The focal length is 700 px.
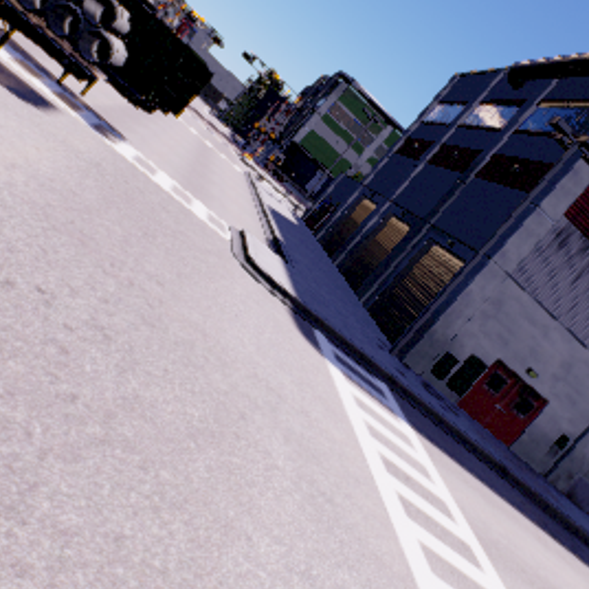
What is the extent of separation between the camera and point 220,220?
2381cm

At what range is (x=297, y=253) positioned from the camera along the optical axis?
30374 mm

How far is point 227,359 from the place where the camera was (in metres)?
11.3

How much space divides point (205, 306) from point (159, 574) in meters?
7.77

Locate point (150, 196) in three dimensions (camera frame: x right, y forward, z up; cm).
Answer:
(-353, 1823, 254)

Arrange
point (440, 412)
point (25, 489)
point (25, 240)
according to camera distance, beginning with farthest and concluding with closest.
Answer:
point (440, 412), point (25, 240), point (25, 489)

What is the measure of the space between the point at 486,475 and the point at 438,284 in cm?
1023

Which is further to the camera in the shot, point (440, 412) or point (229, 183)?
point (229, 183)

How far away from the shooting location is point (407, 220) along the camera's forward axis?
3551 centimetres

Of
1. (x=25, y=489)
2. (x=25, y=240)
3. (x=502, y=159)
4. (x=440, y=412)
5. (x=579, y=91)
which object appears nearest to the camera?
(x=25, y=489)

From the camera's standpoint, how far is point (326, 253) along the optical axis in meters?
43.2

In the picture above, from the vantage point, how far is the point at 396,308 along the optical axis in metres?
30.2

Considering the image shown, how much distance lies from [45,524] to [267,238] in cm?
2412

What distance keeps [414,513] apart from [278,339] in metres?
4.93

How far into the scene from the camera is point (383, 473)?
12270 millimetres

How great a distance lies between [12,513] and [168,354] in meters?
4.65

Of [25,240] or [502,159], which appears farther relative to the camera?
[502,159]

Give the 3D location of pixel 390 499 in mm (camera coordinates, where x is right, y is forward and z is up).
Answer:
(1584, 11266, -3227)

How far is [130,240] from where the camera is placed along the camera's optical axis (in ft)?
43.2

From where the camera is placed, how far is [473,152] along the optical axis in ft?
112

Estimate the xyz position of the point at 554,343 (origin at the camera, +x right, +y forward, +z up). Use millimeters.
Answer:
(10033, 26005, -1835)

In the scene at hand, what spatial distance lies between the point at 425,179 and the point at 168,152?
1493 cm

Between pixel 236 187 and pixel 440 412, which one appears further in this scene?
pixel 236 187
